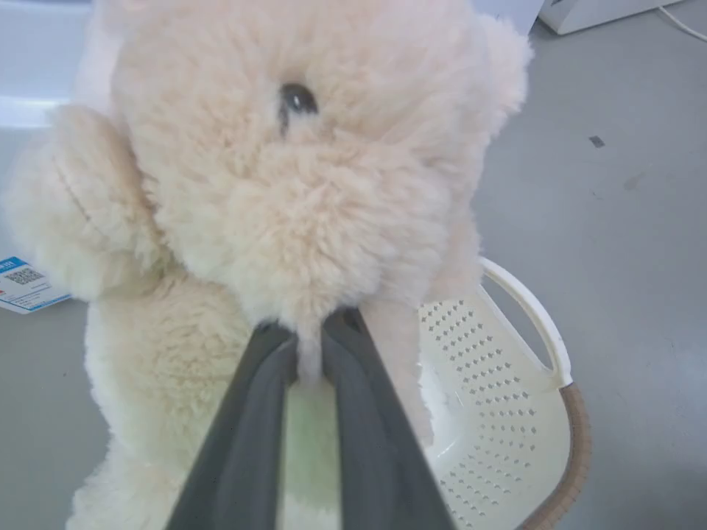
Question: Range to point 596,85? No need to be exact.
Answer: 63 cm.

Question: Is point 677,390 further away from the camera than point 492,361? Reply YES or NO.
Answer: YES

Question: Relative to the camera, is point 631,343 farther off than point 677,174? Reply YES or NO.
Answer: NO

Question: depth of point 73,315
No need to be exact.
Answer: I'd say 43 cm.

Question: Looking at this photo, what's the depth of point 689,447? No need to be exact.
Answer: It's about 40 cm away.

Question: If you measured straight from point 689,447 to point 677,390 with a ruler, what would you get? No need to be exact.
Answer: Best guess: 6 cm.

